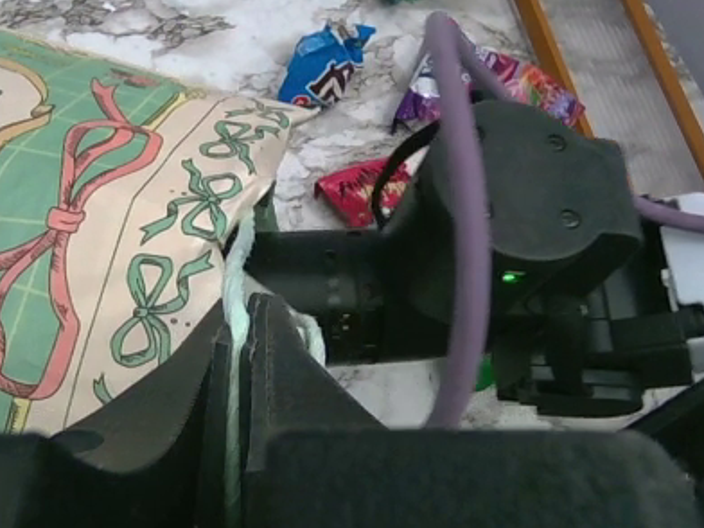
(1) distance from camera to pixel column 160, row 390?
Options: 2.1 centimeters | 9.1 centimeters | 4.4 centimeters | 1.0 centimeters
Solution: 9.1 centimeters
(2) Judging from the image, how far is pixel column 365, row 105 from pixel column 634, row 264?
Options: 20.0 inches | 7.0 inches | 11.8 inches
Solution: 11.8 inches
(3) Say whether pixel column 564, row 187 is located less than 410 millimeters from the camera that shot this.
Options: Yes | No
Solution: Yes
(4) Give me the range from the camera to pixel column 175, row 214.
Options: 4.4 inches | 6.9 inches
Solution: 6.9 inches
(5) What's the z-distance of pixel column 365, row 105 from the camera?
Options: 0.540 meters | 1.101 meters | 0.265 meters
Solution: 0.540 meters
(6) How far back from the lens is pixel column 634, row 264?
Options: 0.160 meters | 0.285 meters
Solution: 0.285 meters
